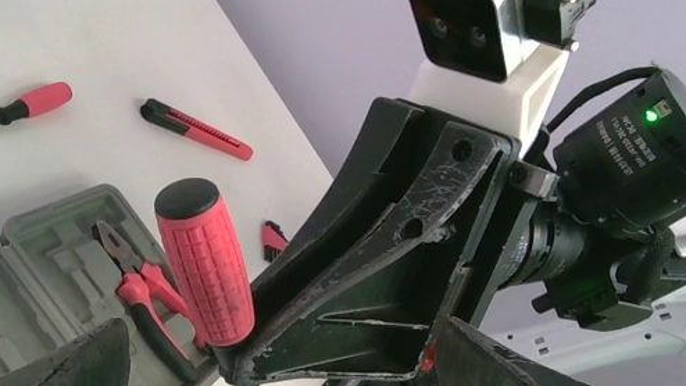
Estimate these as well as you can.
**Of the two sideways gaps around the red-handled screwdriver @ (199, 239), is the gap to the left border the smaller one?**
yes

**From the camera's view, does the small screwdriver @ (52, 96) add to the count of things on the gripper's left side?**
yes

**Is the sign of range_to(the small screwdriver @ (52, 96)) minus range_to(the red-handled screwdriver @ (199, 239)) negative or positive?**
positive

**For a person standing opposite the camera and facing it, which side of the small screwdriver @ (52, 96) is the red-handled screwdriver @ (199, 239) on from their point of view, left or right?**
left

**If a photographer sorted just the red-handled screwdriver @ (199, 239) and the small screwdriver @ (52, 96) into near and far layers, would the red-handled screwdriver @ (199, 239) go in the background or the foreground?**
the foreground

